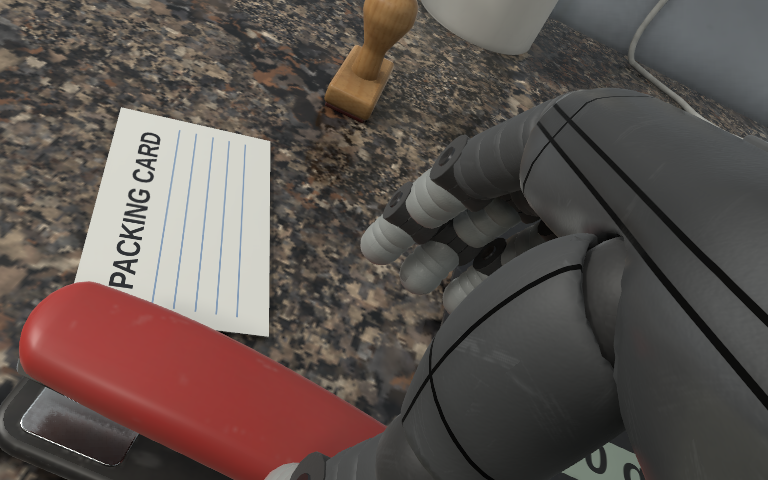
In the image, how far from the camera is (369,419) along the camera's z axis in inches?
7.96

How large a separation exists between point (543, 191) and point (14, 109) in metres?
0.286

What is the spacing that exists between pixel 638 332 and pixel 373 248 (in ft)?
0.361

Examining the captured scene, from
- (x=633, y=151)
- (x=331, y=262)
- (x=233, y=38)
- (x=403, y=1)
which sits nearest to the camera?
(x=633, y=151)

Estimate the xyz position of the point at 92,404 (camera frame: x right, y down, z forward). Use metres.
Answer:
(-0.077, 0.044, 0.173)

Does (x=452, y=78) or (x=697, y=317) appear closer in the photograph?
(x=697, y=317)

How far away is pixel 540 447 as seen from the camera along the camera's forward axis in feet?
0.260

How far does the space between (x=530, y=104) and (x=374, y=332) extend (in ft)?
0.934

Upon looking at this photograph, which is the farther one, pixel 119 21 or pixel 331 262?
pixel 119 21

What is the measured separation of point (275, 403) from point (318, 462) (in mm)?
74

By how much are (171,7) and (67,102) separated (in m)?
0.122

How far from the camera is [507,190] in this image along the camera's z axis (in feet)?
0.452

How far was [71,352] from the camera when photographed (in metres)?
0.172

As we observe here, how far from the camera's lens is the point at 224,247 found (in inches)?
11.39

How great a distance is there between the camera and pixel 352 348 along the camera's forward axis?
0.923 feet

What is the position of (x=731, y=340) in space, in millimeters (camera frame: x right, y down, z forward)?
(30, 9, 57)

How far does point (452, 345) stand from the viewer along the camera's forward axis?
84mm

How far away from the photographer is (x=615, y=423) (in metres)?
0.077

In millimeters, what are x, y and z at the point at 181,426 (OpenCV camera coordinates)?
(-54, 49, 172)

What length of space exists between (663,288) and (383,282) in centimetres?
25.3

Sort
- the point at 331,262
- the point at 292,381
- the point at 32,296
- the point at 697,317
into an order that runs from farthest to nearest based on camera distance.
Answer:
1. the point at 331,262
2. the point at 32,296
3. the point at 292,381
4. the point at 697,317

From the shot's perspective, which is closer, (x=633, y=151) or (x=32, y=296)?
(x=633, y=151)

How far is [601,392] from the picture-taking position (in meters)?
0.074
